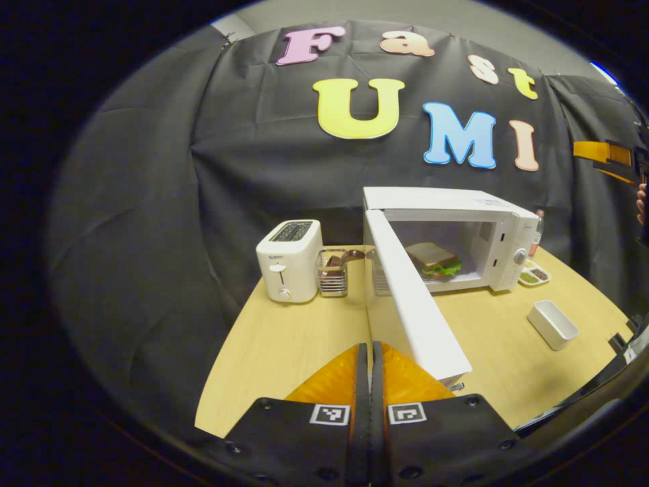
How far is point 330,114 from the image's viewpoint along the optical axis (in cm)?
66.0

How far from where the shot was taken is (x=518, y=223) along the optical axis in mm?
353

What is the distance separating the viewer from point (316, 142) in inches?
27.47

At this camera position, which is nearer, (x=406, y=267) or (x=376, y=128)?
(x=406, y=267)

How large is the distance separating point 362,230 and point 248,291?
2.042 ft

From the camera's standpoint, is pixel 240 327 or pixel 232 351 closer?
pixel 232 351

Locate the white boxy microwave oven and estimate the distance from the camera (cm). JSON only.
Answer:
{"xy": [474, 230], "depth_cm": 51.7}

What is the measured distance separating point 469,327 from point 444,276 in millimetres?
188

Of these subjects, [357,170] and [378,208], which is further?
[357,170]

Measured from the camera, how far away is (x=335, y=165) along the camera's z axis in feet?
2.396

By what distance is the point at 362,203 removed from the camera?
2.567ft

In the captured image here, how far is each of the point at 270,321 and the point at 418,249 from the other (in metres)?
0.470

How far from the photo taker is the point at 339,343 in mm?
405

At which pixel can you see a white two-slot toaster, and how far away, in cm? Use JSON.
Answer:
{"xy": [289, 260], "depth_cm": 49.2}

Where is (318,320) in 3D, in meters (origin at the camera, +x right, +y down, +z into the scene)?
(-0.021, 0.204, 0.481)

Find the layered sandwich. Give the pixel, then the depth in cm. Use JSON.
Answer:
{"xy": [435, 260], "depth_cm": 54.0}

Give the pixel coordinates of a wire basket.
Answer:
(332, 272)

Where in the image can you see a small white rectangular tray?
[552,324]

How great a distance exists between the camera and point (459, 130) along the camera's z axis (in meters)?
0.635

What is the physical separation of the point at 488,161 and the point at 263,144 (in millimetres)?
914

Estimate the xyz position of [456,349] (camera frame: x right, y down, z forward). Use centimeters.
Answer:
(8.0, 7.7, 10.2)

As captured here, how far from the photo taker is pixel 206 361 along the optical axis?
2.338 feet
